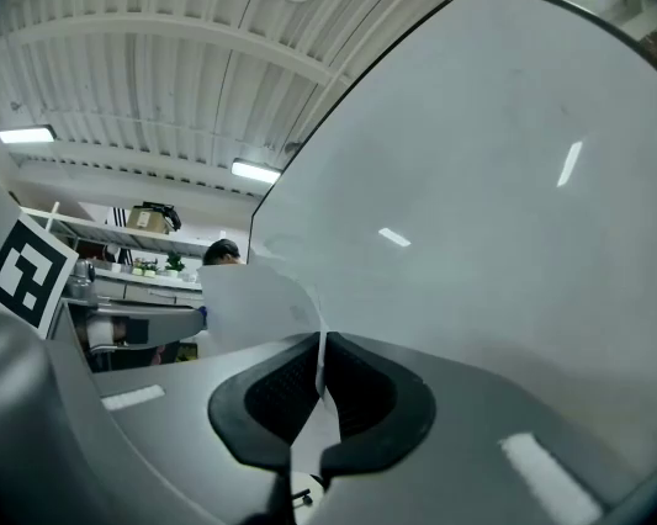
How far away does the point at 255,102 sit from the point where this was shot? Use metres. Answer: about 1.228 m
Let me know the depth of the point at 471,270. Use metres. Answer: about 0.147 m
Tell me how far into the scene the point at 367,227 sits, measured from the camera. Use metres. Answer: about 0.260 m
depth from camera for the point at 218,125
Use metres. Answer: about 1.376 m
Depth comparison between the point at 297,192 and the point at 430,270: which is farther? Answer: the point at 297,192
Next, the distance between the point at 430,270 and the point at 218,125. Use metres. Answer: about 2.160 m
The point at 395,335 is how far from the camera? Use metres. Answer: about 0.207 m
